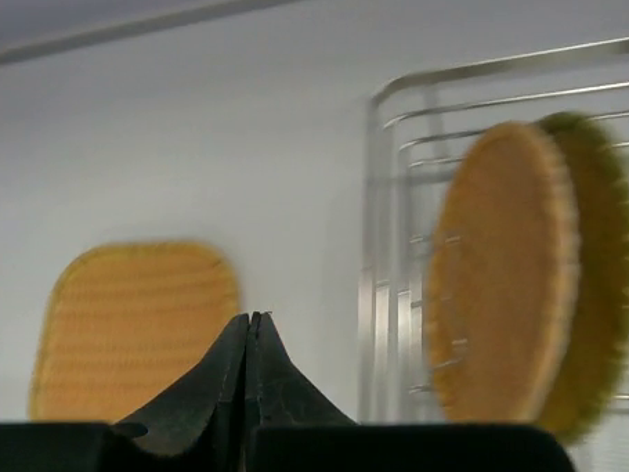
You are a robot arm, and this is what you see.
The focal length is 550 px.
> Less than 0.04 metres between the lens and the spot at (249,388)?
No.
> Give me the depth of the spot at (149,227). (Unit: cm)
51.9 centimetres.
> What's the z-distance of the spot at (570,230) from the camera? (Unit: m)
0.229 metres.
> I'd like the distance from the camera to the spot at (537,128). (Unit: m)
0.265 metres.
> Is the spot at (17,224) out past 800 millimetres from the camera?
No.
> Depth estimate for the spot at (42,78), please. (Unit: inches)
26.1 inches.
